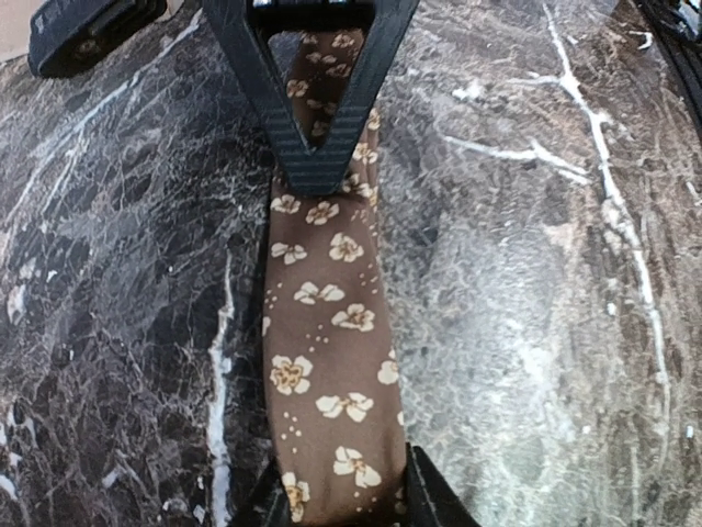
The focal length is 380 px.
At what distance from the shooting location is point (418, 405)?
0.355 ft

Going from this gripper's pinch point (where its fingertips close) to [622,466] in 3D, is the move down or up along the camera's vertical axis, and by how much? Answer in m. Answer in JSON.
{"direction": "down", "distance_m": 0.020}

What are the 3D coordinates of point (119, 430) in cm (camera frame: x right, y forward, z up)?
(-7.3, 10.1, -5.5)

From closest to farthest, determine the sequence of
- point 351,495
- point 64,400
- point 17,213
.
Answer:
point 351,495
point 64,400
point 17,213

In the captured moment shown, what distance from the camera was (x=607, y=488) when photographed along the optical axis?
95 millimetres

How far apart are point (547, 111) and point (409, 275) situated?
11.7cm

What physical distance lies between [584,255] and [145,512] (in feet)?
0.602

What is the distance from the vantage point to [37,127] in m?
0.149

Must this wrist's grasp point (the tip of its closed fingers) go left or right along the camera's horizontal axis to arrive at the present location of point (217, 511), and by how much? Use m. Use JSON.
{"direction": "left", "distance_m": 0.040}

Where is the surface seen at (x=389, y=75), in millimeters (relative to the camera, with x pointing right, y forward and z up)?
(22, 159, 88)

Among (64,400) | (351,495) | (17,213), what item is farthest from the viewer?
(17,213)

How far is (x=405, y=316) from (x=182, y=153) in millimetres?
108

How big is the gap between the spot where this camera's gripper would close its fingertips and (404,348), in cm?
4.0

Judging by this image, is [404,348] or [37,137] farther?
[37,137]

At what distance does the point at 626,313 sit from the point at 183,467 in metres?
0.170

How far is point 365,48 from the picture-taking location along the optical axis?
9.3 cm

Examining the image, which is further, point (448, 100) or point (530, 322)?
point (448, 100)

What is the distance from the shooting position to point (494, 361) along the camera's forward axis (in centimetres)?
11.3

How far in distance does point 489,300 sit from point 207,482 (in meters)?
0.109

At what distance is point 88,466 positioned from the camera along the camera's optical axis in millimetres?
95

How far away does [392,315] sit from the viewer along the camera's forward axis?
0.118m

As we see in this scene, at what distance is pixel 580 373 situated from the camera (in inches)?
4.39

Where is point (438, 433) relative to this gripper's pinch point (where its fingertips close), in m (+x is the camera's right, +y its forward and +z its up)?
(0.027, 0.013, 0.003)

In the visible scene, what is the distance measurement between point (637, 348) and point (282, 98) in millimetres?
158

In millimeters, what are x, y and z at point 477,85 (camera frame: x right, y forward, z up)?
(66, 160, 87)

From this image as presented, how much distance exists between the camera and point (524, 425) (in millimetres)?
105

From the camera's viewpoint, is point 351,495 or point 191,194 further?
point 191,194
